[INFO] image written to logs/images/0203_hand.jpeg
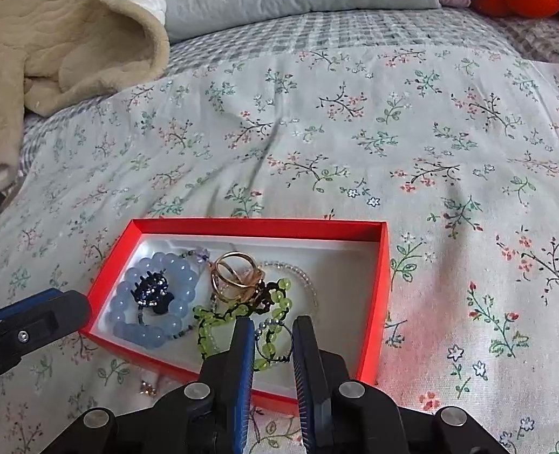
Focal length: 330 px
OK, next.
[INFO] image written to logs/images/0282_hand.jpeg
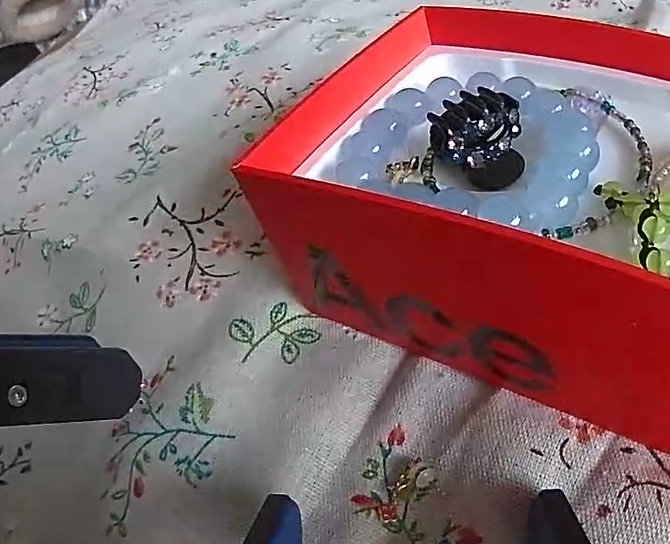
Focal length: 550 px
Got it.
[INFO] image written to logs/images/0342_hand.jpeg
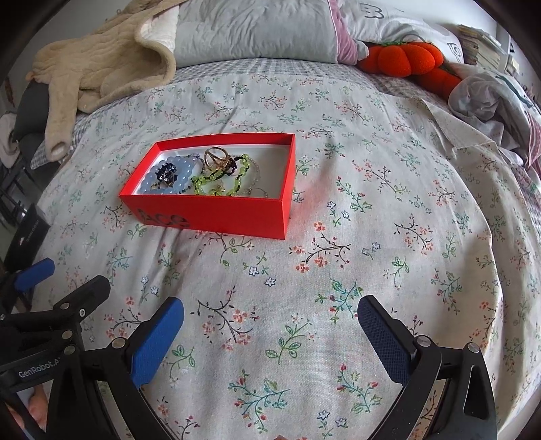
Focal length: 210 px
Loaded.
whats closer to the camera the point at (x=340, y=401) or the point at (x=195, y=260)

The point at (x=340, y=401)

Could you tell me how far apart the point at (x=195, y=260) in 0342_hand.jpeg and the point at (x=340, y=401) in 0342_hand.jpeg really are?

About 181 millimeters

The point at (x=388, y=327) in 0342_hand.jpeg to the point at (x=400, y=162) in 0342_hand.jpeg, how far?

About 277 millimeters

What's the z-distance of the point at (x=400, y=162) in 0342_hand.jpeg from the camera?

About 255 millimeters

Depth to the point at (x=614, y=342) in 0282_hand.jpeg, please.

About 91 millimeters

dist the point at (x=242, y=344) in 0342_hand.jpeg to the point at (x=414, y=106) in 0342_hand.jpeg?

About 560 millimeters

